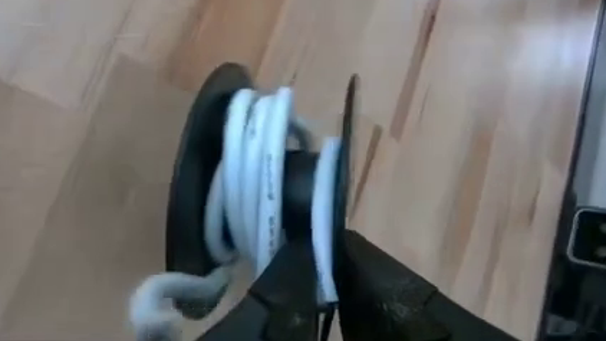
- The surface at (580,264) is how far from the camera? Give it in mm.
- Looks like 368 millimeters.
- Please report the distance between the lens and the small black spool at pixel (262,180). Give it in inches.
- Maybe 4.2 inches.
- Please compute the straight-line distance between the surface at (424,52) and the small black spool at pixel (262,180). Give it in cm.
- Estimated: 14.9 centimeters.
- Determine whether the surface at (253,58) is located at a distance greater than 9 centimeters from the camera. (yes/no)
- Yes
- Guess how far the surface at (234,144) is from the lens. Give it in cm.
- Close to 10.9 centimeters.
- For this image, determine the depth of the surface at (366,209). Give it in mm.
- The depth is 203 millimeters.
